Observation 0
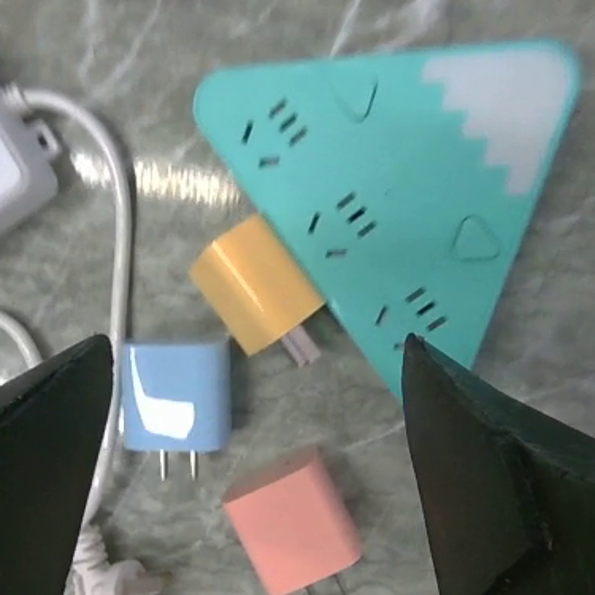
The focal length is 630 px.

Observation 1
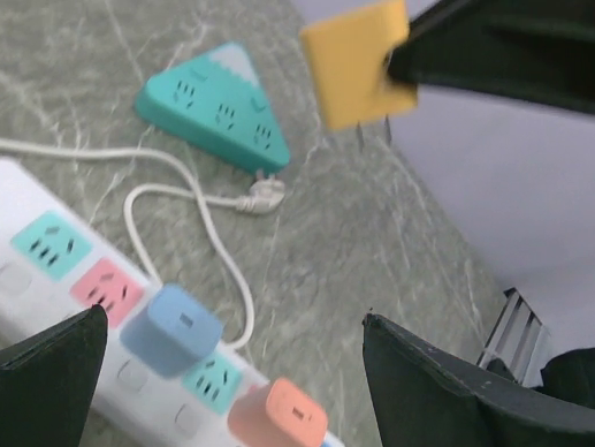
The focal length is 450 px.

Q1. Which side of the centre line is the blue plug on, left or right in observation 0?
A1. left

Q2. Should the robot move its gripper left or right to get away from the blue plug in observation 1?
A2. right

